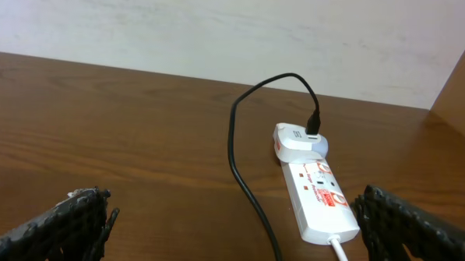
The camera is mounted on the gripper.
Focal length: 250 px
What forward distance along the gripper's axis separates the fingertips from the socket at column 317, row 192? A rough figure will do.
16 cm
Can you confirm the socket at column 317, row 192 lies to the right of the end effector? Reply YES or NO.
YES
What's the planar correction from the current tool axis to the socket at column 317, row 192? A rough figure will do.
right 10 cm and down 13 cm
